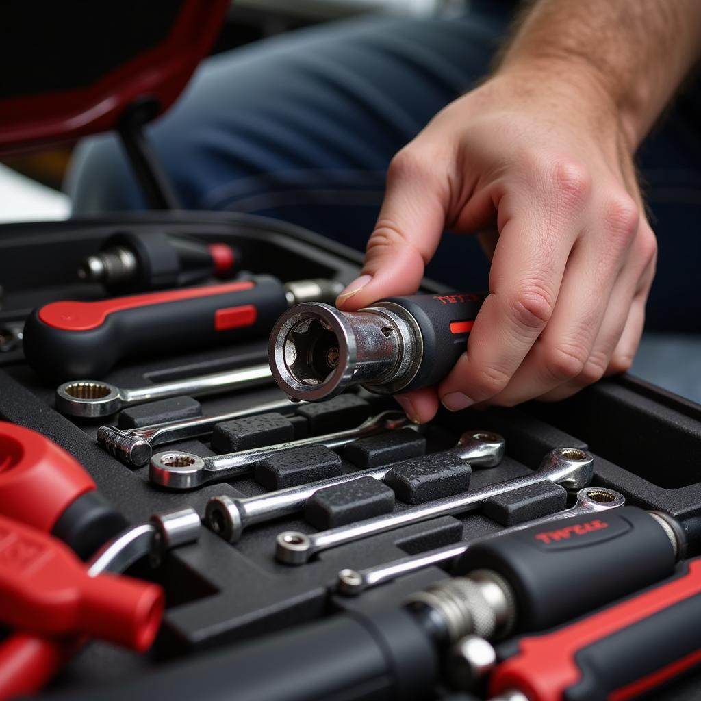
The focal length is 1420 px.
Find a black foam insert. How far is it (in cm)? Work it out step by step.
Location: (348, 502)
Edge pixels: (304, 514), (393, 492)
Apparent size = √((393 − 304)² + (514 − 492)²) = 92 px
Actual size ≈ 3.2 cm
Depth = focal length × actual size / apparent size = 1420 × 3.2 / 92 = 49.4 cm
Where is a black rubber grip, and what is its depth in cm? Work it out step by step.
Location: (148, 326)
Edge pixels: (26, 349), (285, 300)
Apparent size = √((285 − 26)² + (349 − 300)²) = 264 px
Actual size ≈ 11.4 cm
Depth = focal length × actual size / apparent size = 1420 × 11.4 / 264 = 61.3 cm
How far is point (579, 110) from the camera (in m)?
0.646
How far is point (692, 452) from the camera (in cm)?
56.0
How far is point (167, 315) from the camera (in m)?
0.625
